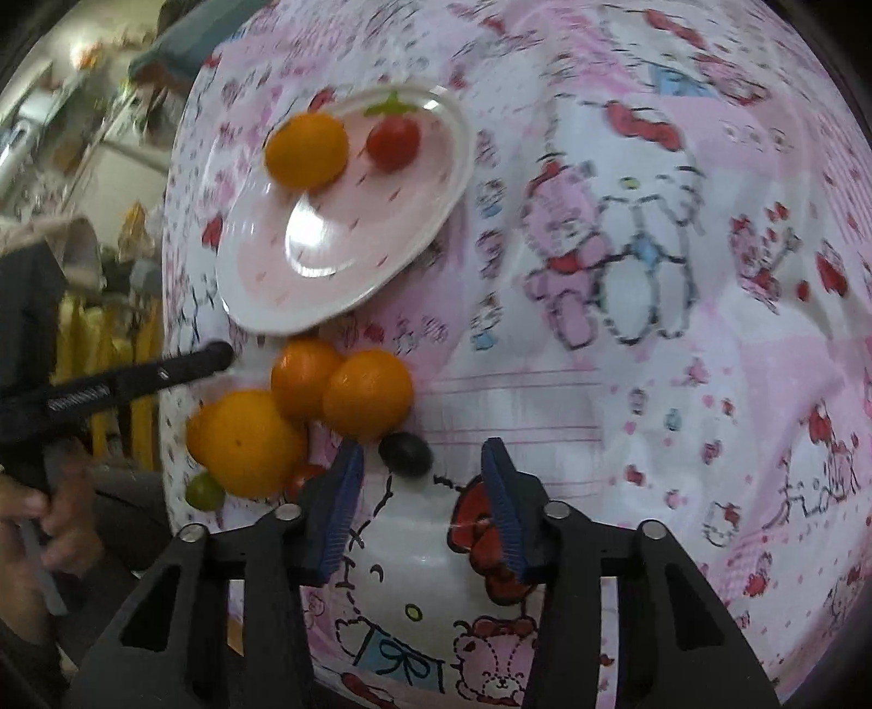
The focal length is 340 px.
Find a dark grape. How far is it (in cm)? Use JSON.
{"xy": [406, 454], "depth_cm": 14.1}
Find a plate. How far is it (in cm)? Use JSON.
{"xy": [255, 305], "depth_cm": 19.5}
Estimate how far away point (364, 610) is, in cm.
12.8
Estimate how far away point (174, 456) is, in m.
0.23
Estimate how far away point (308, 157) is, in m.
0.18
